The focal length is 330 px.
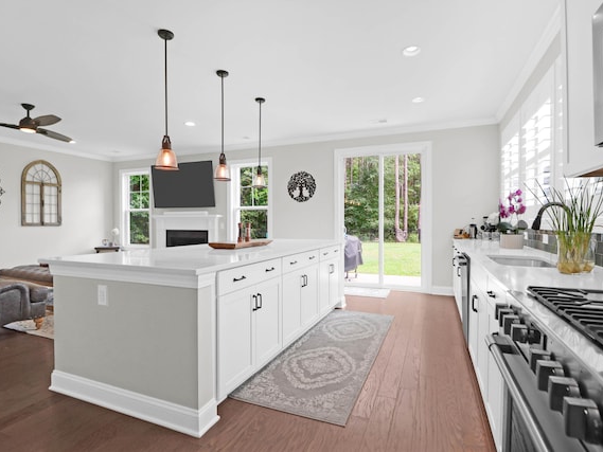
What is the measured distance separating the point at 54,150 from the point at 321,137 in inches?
209

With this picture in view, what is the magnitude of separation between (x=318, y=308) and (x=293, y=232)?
2.69 m

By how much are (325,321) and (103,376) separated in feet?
7.23

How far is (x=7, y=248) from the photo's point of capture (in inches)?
232

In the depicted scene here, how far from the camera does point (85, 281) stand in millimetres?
2093

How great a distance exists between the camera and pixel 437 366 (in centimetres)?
255

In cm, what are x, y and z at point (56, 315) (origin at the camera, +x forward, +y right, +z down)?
(221, -162, 60)

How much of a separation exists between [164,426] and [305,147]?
15.8 feet

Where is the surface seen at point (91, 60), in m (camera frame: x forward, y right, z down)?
(3.08, -1.95, -1.54)

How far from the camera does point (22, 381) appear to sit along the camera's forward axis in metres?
2.41

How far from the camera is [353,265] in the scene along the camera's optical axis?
211 inches

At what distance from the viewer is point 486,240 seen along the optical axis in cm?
394

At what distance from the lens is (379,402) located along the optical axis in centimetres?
207

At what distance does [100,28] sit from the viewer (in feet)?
8.33

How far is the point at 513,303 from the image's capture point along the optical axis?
111 cm

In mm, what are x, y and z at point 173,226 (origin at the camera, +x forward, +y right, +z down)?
(7030, -2734, -1)

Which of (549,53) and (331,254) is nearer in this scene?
(549,53)

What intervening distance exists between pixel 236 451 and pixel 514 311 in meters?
1.47

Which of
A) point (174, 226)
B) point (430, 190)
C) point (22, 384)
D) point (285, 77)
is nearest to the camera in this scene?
point (22, 384)

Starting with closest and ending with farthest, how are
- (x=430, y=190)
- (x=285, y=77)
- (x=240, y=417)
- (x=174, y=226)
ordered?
(x=240, y=417), (x=285, y=77), (x=430, y=190), (x=174, y=226)

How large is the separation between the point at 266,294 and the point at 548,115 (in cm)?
270

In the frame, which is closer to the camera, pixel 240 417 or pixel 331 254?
pixel 240 417

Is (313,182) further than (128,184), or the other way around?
(128,184)
